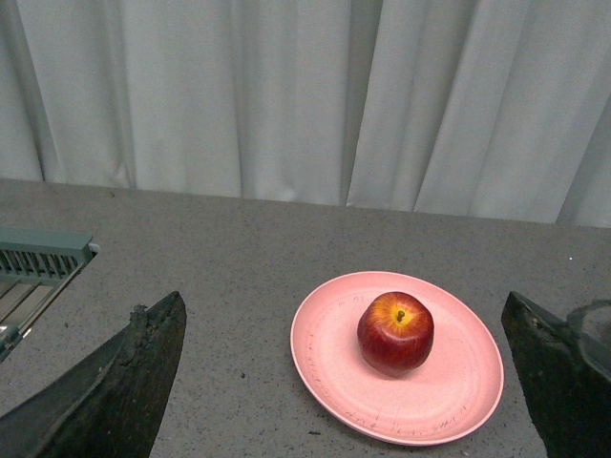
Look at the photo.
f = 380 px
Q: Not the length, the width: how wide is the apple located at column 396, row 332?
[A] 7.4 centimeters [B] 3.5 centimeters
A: [A]
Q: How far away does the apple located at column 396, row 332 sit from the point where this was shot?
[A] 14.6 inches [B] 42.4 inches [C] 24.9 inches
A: [A]
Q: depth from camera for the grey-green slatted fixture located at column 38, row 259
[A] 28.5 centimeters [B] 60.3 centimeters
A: [B]
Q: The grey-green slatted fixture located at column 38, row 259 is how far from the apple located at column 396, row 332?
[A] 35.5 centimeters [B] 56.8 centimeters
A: [B]
